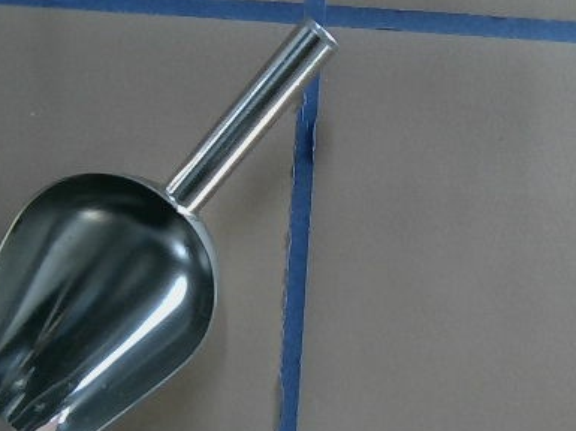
Q: How far is point (495, 177) from where the picture was taken?
A. 941 millimeters
B. 565 millimeters
C. 339 millimeters
A: C. 339 millimeters
Q: How far is point (359, 349) from where the picture was taken?
A. 219 millimeters
B. 340 millimeters
A: B. 340 millimeters
Q: How far is point (540, 337) from where the picture was taken?
A. 510 millimeters
B. 223 millimeters
C. 771 millimeters
D. 337 millimeters
A: D. 337 millimeters
Q: How far is point (154, 126) from where the picture was taken?
A. 587 millimeters
B. 998 millimeters
C. 345 millimeters
D. 203 millimeters
A: C. 345 millimeters
Q: How far is point (282, 282) from where the picture was taken?
A. 195 millimeters
B. 342 millimeters
A: B. 342 millimeters
Q: How far is point (454, 95) from where the picture was taken?
A. 341 millimeters
B. 857 millimeters
C. 215 millimeters
D. 540 millimeters
A: A. 341 millimeters
Q: distance from point (454, 95) to point (359, 349)?
A. 91 millimeters
B. 195 millimeters
C. 134 millimeters
D. 63 millimeters
A: C. 134 millimeters
